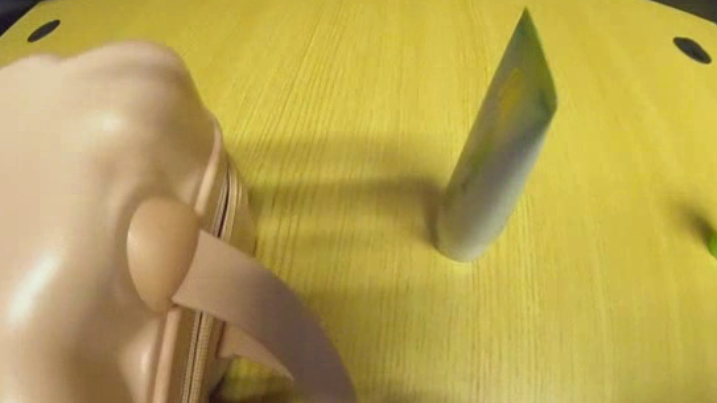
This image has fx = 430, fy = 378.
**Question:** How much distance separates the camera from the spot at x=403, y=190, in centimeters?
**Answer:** About 27.5 centimeters

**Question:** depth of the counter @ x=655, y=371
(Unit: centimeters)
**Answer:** About 19.7 centimeters

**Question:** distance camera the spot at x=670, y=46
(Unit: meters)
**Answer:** About 0.391 meters

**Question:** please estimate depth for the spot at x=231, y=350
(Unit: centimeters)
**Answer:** About 16.4 centimeters

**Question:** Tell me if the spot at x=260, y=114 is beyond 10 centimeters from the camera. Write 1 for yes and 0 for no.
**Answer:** 1

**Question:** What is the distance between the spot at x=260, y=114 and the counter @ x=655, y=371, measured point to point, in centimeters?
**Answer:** About 34.8 centimeters

